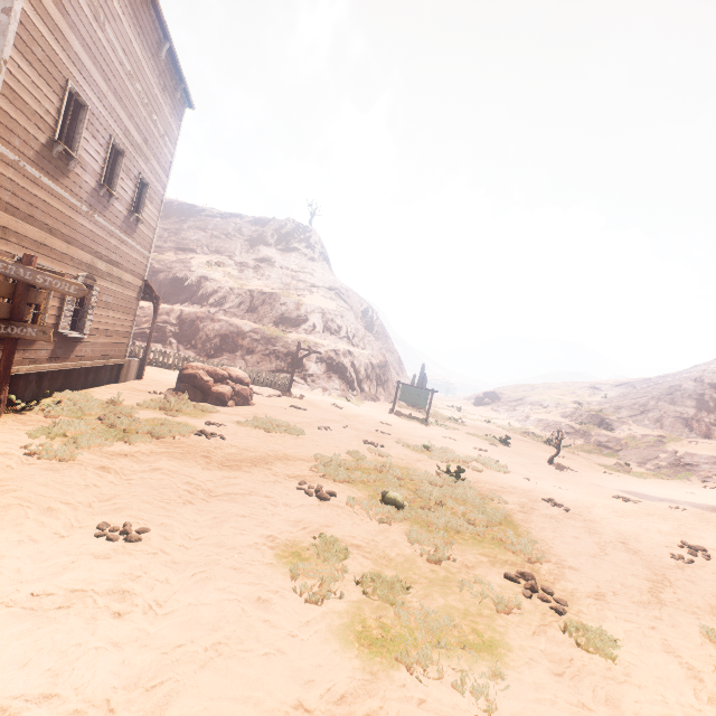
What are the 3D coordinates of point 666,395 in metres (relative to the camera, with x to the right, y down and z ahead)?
(26.89, 3.27, 31.23)

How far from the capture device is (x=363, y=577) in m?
4.72

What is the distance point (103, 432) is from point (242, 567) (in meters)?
5.06

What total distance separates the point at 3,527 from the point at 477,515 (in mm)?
7857

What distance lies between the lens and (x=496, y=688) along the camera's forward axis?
3.46 m

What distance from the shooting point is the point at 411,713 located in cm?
301

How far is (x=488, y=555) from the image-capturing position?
6.31 metres

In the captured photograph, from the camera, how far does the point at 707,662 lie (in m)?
4.62

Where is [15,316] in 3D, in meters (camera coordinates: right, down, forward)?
(-5.77, -0.71, 6.02)

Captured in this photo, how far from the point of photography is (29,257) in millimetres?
6039

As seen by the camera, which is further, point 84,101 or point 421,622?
point 84,101

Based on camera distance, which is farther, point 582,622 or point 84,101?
point 84,101

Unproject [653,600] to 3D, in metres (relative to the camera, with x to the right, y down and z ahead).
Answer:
(4.94, 4.05, 5.98)

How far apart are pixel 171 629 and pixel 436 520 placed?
5.14m

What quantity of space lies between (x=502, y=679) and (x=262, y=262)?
43.3 meters

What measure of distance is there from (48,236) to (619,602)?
42.5 ft

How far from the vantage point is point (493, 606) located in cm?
479

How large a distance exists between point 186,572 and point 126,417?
612 centimetres

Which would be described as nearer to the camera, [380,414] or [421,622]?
[421,622]

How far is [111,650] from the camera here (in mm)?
2992

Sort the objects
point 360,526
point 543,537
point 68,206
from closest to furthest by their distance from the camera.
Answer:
1. point 360,526
2. point 543,537
3. point 68,206

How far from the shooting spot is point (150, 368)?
18.7 metres

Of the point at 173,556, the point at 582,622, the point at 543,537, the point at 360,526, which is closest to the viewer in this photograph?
the point at 173,556
